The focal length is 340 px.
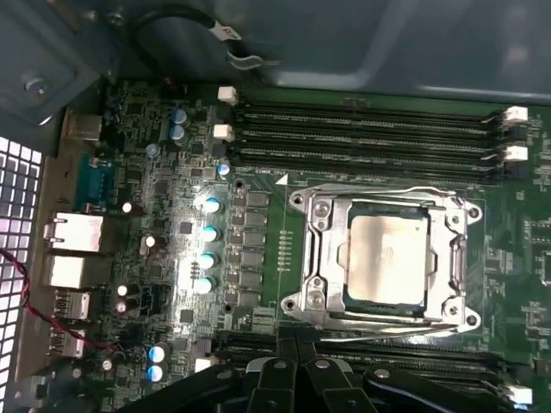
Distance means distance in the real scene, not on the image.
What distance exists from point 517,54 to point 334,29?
0.272ft

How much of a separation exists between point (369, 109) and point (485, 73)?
0.057 metres

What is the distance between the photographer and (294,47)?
166mm

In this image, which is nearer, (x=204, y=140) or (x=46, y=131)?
(x=46, y=131)

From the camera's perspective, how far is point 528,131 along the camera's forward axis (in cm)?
18.8

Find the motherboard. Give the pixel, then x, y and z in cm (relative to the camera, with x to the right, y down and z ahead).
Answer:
(173, 224), at (-5.5, 0.7, 18.7)

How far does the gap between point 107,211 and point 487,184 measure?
0.210m

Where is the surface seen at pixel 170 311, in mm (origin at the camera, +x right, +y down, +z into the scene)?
(-56, 53, 182)

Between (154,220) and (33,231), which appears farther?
(154,220)

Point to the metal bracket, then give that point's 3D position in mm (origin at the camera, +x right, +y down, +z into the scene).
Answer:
(314,259), at (21, 25, 179)

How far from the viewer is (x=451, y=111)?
0.188 m

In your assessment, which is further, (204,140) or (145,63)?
(204,140)

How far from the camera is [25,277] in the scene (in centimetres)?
14.7

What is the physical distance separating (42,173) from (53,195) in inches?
0.49

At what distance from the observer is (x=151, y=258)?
0.185m

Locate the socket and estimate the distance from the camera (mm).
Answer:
(383, 259), 175 mm

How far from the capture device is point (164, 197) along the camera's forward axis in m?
0.189

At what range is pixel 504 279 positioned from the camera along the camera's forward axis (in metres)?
0.180

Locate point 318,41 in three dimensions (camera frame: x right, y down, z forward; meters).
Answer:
(0.021, -0.080, 0.159)

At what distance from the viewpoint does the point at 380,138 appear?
7.38 inches
